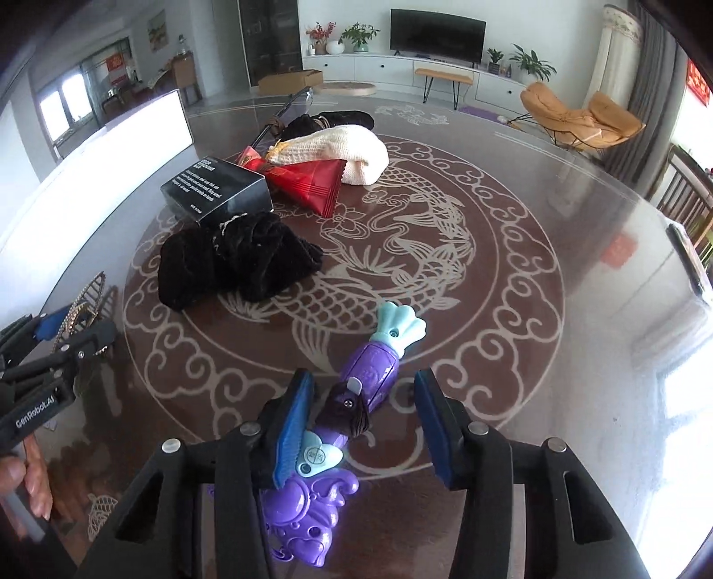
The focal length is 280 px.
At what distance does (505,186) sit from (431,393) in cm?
22.8

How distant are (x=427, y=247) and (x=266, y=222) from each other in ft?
0.34

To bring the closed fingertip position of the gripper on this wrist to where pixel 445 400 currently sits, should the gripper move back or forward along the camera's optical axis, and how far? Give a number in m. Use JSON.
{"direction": "back", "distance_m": 0.037}

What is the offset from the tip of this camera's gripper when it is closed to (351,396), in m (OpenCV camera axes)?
(-0.005, 0.000, -0.023)

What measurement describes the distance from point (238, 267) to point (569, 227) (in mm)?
276

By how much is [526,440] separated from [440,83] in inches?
108.90

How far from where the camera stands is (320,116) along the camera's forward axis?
0.24 meters

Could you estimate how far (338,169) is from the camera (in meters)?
0.17

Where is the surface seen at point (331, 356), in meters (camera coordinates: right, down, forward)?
(-0.015, 0.026, 0.136)

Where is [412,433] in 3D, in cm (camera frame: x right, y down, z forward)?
(2.3, 5.8, 11.4)

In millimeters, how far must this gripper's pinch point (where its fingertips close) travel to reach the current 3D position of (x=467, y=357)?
55

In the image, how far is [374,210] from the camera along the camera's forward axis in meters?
0.20

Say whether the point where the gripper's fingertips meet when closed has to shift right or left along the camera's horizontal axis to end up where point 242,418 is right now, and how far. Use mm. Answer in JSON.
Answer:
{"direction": "left", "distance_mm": 60}

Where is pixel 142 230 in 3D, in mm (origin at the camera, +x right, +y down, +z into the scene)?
(-219, -75, 201)

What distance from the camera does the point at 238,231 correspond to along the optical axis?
0.13 meters

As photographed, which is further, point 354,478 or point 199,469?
point 354,478

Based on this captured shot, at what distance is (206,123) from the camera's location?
376mm

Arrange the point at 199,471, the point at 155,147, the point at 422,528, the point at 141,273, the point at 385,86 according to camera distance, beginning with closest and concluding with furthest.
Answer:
the point at 199,471, the point at 422,528, the point at 141,273, the point at 155,147, the point at 385,86

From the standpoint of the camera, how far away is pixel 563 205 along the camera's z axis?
21.7 cm

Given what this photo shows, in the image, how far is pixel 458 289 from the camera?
0.16m

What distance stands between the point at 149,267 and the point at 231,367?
130mm

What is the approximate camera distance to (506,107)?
1739mm

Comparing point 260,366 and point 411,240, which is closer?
point 260,366

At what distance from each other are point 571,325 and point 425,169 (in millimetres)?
186

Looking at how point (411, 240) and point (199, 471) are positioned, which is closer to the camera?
point (199, 471)

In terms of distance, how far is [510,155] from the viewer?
0.27 meters

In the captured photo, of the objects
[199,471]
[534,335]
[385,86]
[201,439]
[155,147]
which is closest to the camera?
[199,471]
